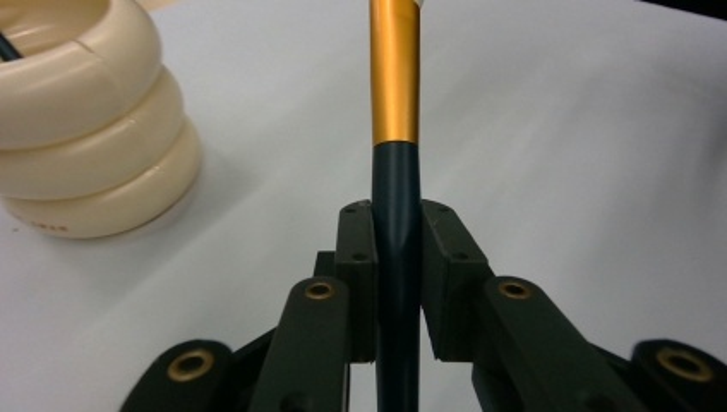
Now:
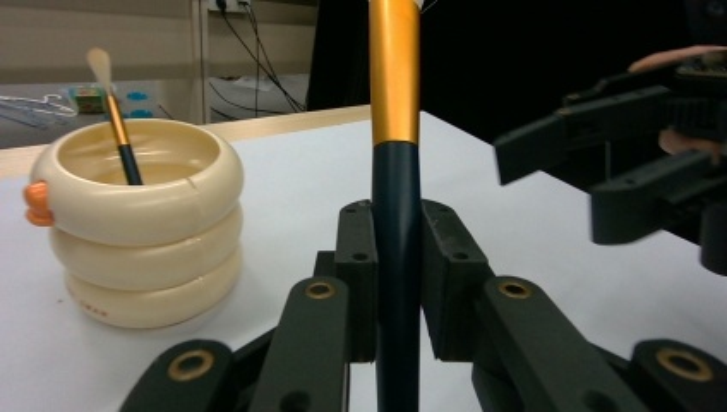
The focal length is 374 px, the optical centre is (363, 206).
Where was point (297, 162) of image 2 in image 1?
[230, 20]
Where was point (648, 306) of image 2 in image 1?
[634, 89]
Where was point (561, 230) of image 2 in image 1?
[539, 32]
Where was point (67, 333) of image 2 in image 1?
[38, 258]
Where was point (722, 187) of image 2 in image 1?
moved
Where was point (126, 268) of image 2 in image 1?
[59, 172]
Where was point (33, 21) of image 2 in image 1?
out of view
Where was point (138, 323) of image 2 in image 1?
[107, 229]
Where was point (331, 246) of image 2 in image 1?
[294, 103]
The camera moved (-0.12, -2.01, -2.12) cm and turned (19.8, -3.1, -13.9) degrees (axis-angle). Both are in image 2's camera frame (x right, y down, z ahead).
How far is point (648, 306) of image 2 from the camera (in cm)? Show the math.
Same point in image 1: (634, 89)
Lens distortion: small
With the camera's turn undone = (634, 89) rotated by (-19.8, 3.1, 13.9) degrees = (666, 290)
Parallax in x = 666 − 648 = 18 px
Pixels from centre = 666 − 363 = 303 px
Depth = (focal length × move right − pixels from centre × move ahead) / parallax = (374 × (-0.12) − 303 × (-2.12)) / 18 = (-44.88 − (-642.36)) / 18 = 597.48 / 18 = 33.2 cm
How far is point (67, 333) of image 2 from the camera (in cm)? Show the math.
Same point in image 1: (38, 258)
Lens distortion: small
With the camera's turn undone = (38, 258) rotated by (-19.8, 3.1, 13.9) degrees = (31, 310)
Parallax in x = 31 − 67 = -36 px
Pixels from centre = 31 − 363 = -332 px
Depth = (focal length × move right − pixels from centre × move ahead) / parallax = (374 × (-0.12) − (-332) × (-2.12)) / (-36) = (-44.88 − 703.84) / (-36) = -748.72 / (-36) = 20.8 cm
